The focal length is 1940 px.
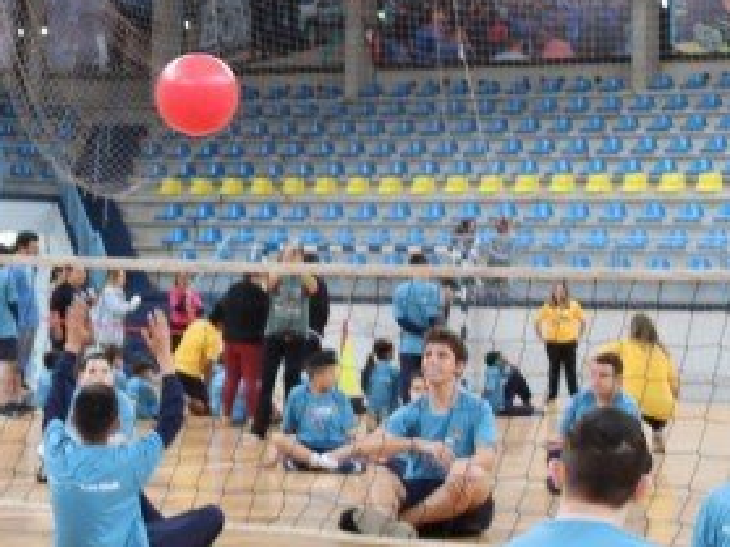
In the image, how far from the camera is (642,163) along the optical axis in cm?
2892

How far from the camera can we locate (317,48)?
33010 millimetres

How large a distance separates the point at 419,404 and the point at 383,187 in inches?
781

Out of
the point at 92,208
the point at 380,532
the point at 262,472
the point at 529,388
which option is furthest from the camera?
the point at 92,208

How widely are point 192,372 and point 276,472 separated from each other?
13.3 feet

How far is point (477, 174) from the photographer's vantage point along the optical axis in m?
29.6

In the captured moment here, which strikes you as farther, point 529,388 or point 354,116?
point 354,116

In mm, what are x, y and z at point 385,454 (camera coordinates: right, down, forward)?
(95, 876, 9553)

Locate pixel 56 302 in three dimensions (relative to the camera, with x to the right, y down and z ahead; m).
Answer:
(-2.62, 0.25, 16.35)

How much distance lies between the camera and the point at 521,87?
3153 cm

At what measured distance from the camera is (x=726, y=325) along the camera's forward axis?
72.4ft

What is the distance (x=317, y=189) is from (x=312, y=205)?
1.47 ft

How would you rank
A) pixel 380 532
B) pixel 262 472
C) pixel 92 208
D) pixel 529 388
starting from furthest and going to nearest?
pixel 92 208
pixel 529 388
pixel 262 472
pixel 380 532

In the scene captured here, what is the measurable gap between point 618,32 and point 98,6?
8818 millimetres

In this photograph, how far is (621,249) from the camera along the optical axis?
2684 centimetres

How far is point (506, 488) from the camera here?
12991 mm

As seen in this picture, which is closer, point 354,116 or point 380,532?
point 380,532

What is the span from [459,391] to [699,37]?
22.1 m

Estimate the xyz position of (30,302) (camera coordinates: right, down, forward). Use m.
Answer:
(-2.98, 0.26, 17.14)

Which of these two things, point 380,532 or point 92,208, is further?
point 92,208

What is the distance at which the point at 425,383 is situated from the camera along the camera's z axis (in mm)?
9651

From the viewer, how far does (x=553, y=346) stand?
19.9 meters

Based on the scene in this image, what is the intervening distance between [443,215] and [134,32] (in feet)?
17.7
